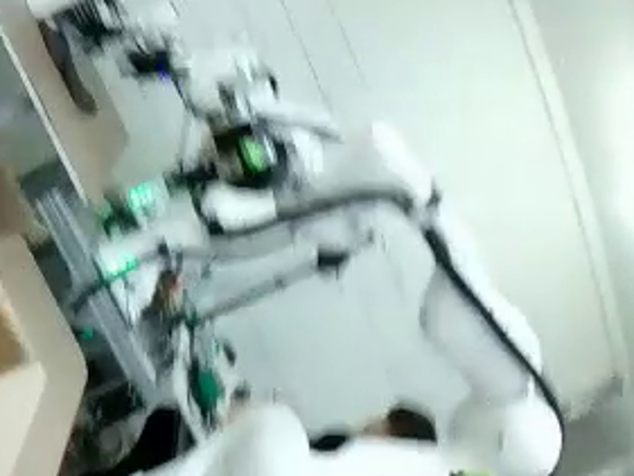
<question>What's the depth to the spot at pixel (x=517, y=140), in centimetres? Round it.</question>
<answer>About 357 cm.</answer>
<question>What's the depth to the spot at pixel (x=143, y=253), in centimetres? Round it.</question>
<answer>About 198 cm.</answer>
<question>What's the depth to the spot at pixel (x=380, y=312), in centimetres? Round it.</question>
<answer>About 356 cm.</answer>
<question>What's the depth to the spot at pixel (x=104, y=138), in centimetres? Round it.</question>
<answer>About 237 cm.</answer>
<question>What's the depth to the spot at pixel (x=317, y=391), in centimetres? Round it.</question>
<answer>About 362 cm.</answer>
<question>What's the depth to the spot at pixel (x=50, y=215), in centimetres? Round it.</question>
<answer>About 180 cm.</answer>
